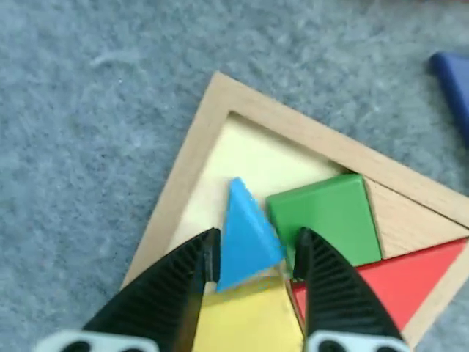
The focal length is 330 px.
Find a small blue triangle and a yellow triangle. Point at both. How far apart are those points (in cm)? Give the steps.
Small blue triangle: at (245, 235), depth ≈ 12.3 cm
Yellow triangle: at (245, 319), depth ≈ 13.4 cm
Offset in the image plane ≈ 3.6 cm
Depth offset = 13.4 - 12.3 = 1.1 cm
Straight-line distance = sqrt(offset in the image plane^2 + depth offset^2) = sqrt(3.6^2 + 1.1^2) = 3.8 cm
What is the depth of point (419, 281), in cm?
12.7
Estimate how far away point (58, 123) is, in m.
0.12
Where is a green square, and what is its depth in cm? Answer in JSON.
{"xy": [326, 215], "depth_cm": 12.1}
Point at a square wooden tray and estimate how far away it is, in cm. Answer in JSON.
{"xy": [184, 169], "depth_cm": 12.0}
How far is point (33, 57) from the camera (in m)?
0.12
